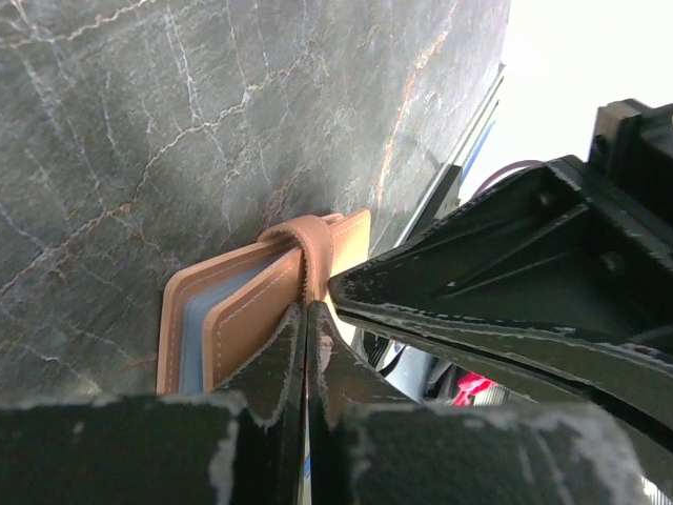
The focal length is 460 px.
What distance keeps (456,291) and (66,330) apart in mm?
103

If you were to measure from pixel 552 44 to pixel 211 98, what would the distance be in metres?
0.522

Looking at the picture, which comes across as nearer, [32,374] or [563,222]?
[32,374]

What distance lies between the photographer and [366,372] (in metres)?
0.088

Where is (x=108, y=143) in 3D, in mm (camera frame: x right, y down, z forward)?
(-46, -22, 90)

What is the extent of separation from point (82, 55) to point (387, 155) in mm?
188

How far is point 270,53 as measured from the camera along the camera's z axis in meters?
0.130

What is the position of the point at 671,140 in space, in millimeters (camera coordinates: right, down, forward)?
(88, -29, 123)

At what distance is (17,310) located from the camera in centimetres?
8.2

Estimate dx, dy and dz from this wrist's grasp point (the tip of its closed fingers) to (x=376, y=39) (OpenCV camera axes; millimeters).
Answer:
(27, -109, 44)

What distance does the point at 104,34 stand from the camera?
0.270 ft

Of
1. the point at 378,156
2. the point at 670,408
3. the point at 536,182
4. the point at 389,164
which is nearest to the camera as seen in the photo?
the point at 670,408

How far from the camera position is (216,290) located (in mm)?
122

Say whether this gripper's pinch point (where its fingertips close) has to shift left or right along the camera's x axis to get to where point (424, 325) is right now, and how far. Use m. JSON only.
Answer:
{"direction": "right", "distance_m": 0.035}

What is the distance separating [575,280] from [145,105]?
120 mm

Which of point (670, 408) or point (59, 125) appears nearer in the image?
point (59, 125)

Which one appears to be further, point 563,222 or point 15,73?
point 563,222

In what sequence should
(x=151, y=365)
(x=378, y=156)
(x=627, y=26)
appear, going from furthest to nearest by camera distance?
(x=627, y=26) → (x=378, y=156) → (x=151, y=365)

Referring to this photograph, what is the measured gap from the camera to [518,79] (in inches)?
21.92

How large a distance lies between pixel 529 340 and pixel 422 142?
0.214 meters

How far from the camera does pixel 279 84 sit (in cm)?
13.8

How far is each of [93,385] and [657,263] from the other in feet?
0.452

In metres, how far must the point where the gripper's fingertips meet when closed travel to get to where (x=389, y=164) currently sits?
0.135

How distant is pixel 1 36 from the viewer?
6.7cm

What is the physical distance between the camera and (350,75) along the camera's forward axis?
0.181 meters

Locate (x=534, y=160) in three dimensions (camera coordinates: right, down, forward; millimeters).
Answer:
(260, -121, 611)

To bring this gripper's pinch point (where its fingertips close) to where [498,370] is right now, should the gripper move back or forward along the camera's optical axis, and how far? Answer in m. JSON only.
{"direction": "back", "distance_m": 0.020}
